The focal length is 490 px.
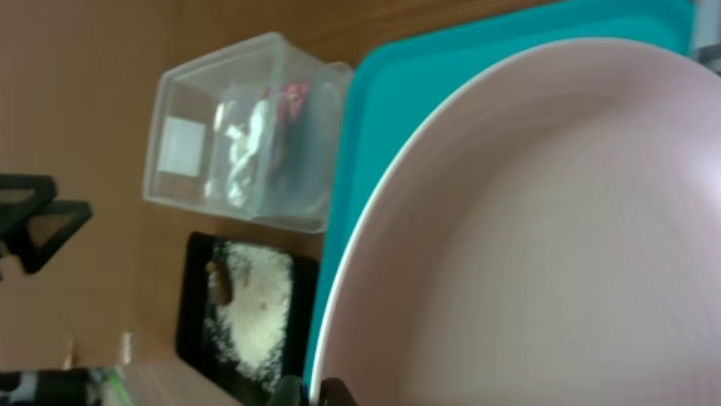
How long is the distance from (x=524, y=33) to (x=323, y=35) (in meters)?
0.273

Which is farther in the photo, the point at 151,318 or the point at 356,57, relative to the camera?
the point at 151,318

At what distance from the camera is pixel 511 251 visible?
0.130 m

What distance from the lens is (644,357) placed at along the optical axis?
5.04 inches

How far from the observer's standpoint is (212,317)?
0.687 m

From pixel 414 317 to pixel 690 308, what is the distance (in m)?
0.072

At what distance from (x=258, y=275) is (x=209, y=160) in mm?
230

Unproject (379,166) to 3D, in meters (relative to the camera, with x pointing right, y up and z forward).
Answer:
(0.018, 0.035, 0.484)

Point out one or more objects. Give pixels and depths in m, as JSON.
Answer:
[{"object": "plate", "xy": [554, 258], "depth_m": 0.130}]

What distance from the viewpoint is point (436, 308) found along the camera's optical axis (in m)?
0.125

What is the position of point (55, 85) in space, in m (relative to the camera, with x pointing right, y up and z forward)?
(-0.550, 0.213, 0.829)

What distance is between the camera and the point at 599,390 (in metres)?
0.125

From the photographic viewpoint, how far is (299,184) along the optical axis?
56.5 cm

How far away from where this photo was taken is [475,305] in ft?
0.413

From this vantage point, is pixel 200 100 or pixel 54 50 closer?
pixel 200 100

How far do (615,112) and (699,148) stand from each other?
0.96 inches

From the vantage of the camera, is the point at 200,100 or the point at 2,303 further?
the point at 2,303

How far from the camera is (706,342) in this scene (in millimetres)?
132
